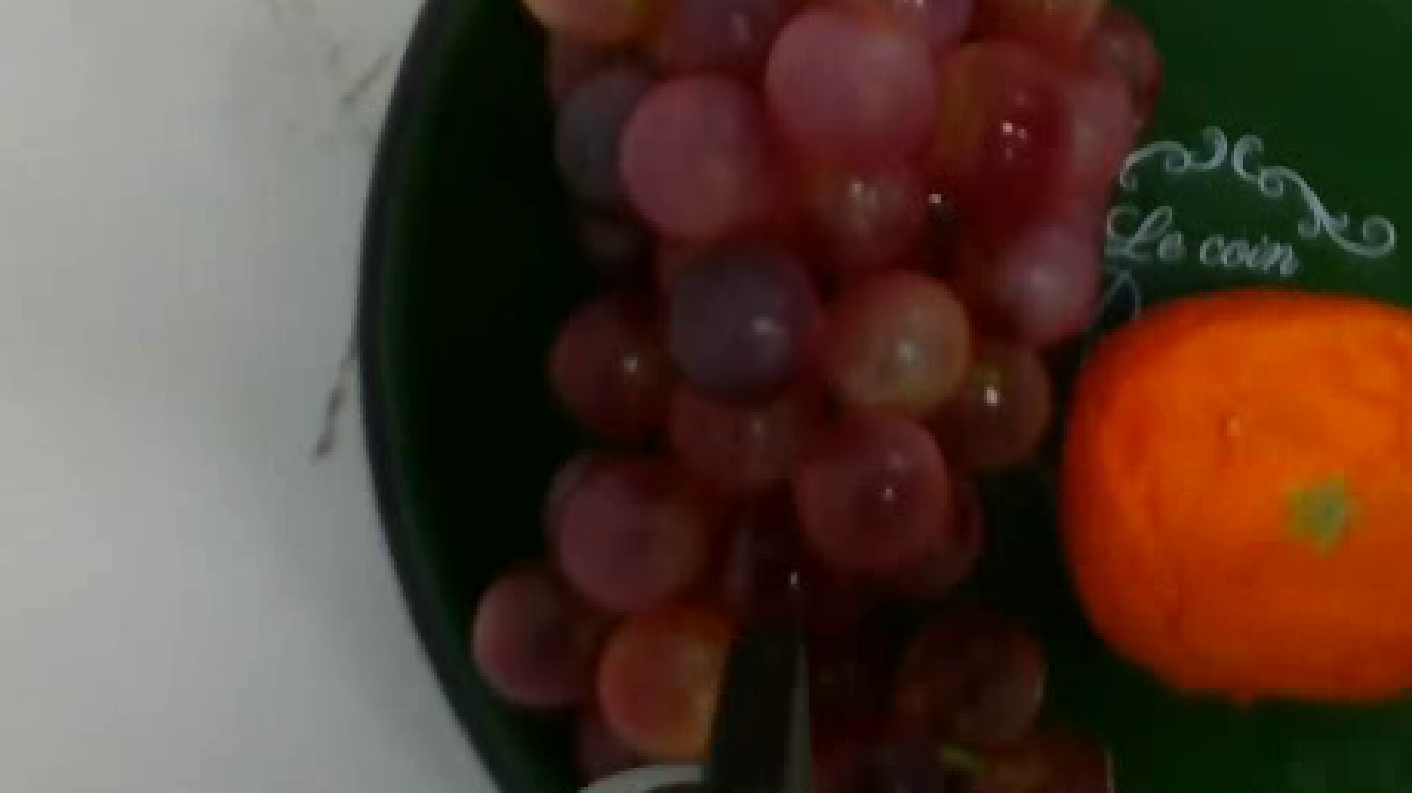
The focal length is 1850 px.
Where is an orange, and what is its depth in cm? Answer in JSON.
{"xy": [1287, 496], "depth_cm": 22.9}
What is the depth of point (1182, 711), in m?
0.274
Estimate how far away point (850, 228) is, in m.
0.233
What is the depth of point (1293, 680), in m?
0.239
